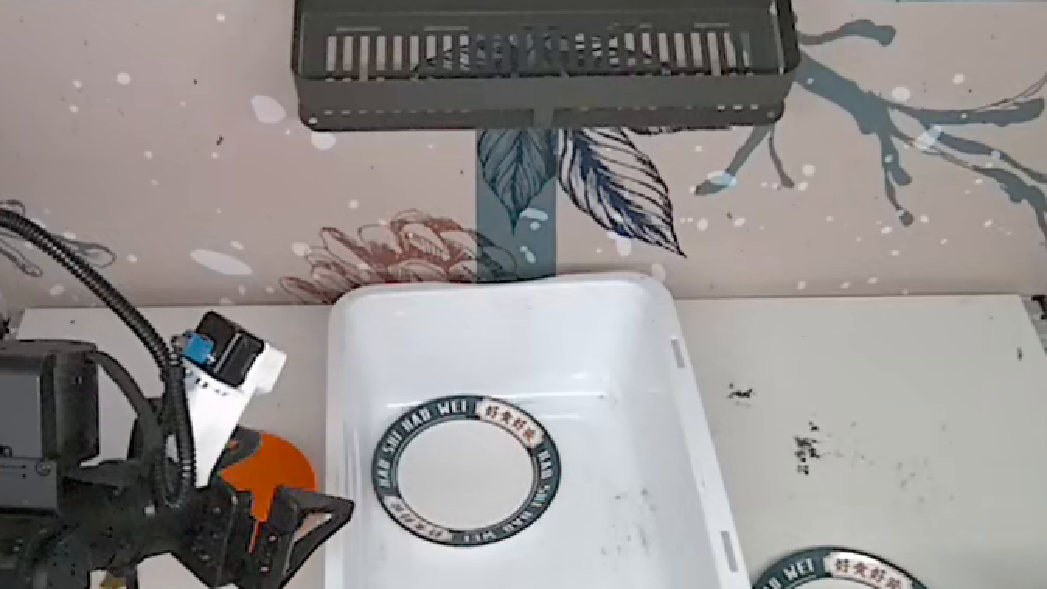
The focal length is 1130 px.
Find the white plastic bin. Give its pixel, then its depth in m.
(530, 544), 1.040 m
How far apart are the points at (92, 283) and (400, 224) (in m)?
0.606
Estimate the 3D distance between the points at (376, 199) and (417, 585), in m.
0.410
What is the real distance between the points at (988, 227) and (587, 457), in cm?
50.9
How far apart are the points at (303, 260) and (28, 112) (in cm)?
31.0
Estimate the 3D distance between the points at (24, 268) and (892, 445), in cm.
93.6
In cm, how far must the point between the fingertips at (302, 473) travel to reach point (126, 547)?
15.0
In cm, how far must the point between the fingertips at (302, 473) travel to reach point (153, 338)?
15.7
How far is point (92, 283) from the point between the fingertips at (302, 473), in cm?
19.0
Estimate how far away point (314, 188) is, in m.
1.154
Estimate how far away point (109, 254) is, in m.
1.223
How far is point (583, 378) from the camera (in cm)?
116.3
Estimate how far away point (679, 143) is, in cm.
113.5
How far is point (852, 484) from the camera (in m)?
1.096
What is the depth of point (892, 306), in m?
1.240
